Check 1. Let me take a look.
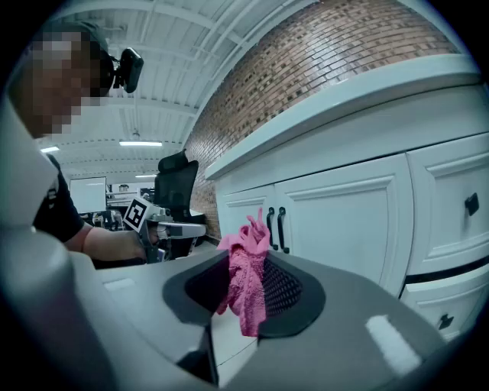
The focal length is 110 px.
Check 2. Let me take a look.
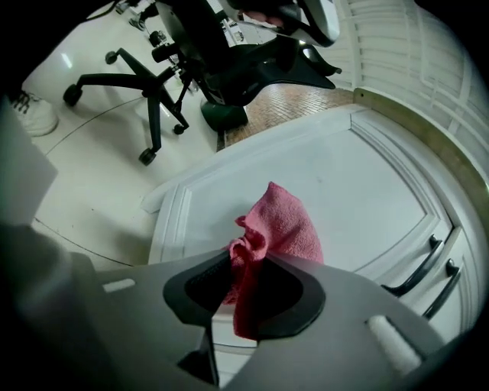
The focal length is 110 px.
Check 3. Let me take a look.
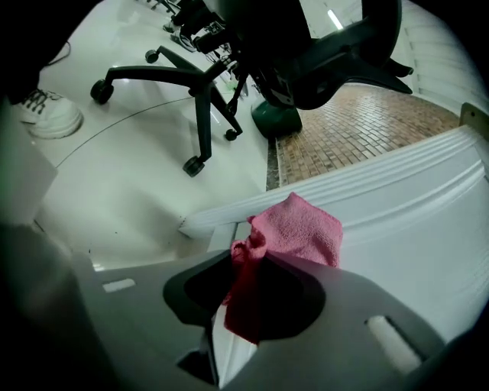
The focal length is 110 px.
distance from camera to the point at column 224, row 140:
607 mm.
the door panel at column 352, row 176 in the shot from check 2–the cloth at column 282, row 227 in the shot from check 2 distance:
114 mm.
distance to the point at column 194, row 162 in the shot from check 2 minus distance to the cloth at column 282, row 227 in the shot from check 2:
645 mm.
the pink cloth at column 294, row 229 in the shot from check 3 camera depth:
105 mm.
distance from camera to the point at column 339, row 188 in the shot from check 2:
117 mm.
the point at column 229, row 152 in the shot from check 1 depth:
386 mm.
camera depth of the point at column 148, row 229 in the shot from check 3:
223 mm.
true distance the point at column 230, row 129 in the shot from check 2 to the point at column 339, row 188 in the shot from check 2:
1792 mm.
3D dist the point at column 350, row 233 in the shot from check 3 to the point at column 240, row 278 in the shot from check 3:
108 mm.
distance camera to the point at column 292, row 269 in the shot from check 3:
61 mm.
